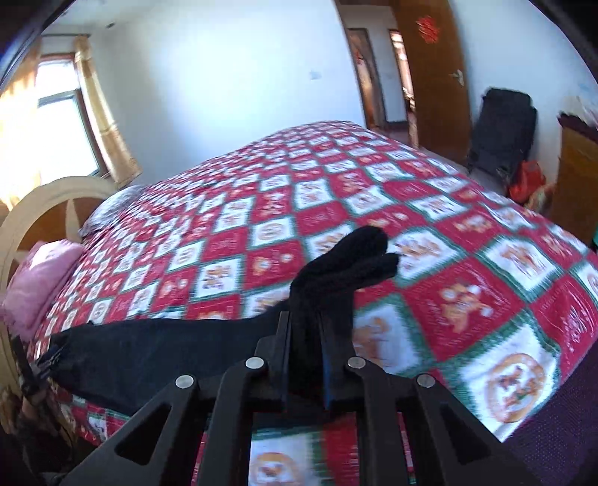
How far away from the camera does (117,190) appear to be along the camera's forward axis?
4.858ft

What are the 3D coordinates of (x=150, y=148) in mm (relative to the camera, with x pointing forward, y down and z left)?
(1985, -1231, 1709)

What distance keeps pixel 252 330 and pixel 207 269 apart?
19.2 cm

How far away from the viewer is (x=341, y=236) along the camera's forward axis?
0.355m

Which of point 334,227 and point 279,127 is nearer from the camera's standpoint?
point 334,227

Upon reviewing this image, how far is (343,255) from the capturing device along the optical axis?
5.62 inches

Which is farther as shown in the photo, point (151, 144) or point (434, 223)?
point (151, 144)

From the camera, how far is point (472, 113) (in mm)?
1369

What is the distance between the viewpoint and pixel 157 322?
29.1cm

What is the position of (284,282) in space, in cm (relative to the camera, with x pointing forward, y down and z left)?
(31.3, 3.4, 2.3)

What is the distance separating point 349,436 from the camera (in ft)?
0.406

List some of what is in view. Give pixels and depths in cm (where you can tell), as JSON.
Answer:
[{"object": "pants", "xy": [347, 269], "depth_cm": 14.0}, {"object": "black bag", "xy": [501, 131]}, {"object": "wooden cabinet", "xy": [576, 179]}]

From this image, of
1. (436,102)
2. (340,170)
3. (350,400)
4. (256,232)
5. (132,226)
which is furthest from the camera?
(436,102)

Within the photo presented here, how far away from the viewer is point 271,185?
24.26 inches

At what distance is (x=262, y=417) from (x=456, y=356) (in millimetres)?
163

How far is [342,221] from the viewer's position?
39.0 cm

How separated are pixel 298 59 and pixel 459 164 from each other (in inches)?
78.84

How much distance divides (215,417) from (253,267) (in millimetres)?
314
